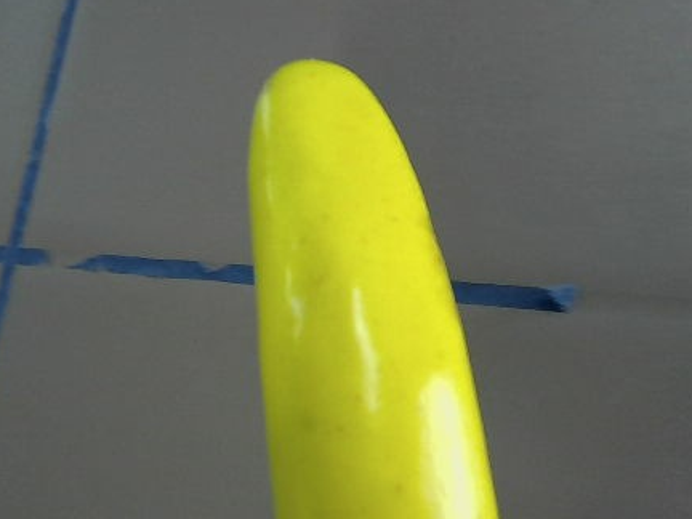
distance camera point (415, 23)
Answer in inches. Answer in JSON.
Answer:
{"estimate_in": 15.0}
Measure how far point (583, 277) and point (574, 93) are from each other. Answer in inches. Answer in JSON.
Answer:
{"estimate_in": 3.5}
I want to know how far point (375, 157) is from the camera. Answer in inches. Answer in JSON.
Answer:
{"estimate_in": 5.8}
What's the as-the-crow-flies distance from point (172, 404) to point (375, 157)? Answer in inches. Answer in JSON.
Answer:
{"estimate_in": 10.0}
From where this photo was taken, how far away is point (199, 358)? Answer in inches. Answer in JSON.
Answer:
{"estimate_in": 14.5}
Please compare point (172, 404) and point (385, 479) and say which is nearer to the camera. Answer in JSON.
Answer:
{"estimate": "point (385, 479)"}
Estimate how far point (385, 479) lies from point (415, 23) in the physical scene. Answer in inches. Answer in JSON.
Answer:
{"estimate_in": 12.2}
